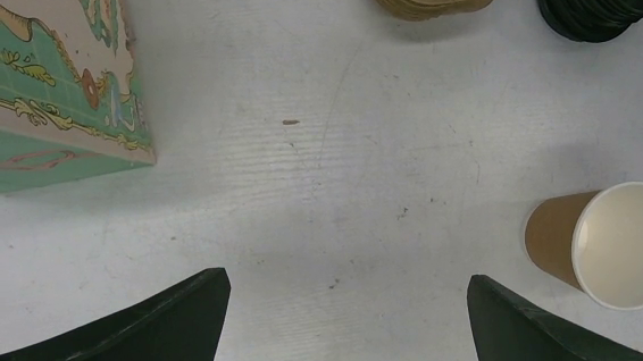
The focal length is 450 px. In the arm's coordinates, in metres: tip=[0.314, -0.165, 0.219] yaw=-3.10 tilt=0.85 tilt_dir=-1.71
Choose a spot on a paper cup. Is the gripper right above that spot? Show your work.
Paper cup: at (615, 242)
Spot straight below the gripper: (306, 239)
Error right in the image ≈ 0.249 m
Error up in the image ≈ -0.002 m
Image right, in the arm's axes = (cos(yaw), sin(yaw)) = (cos(-3.10), sin(-3.10)) = (-0.999, -0.042)
Image up, in the arm's axes = (-sin(yaw), cos(yaw)) = (0.042, -0.999)
Move = error right * image right + error up * image up = 0.249 * (-0.999, -0.042) + (-0.002) * (0.042, -0.999) = (-0.249, -0.008) m
New position = tip + move = (0.314, -0.165) + (-0.249, -0.008) = (0.065, -0.173) m
Length of the move = sqrt((-0.249)^2 + (-0.008)^2) = 0.249 m
Lined up (within 0.02 m)? 0.249 >= 0.02, so no
